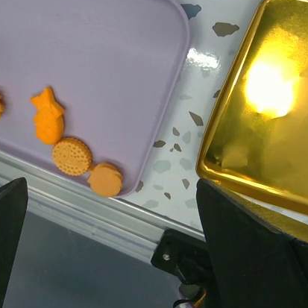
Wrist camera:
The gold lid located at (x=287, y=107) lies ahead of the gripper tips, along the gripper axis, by 0.10 meters.
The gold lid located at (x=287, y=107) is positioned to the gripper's right.
